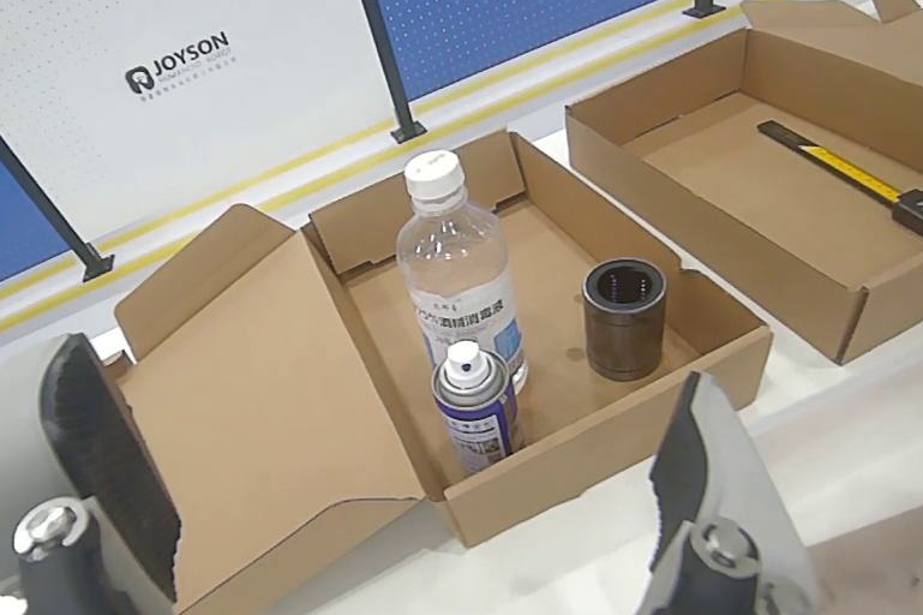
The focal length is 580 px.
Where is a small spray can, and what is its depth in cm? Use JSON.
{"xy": [475, 395], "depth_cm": 30.3}
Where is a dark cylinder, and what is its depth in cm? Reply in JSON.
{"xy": [624, 293], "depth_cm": 37.7}
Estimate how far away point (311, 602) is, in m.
0.354
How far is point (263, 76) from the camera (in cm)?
223.3
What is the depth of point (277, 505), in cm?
34.5
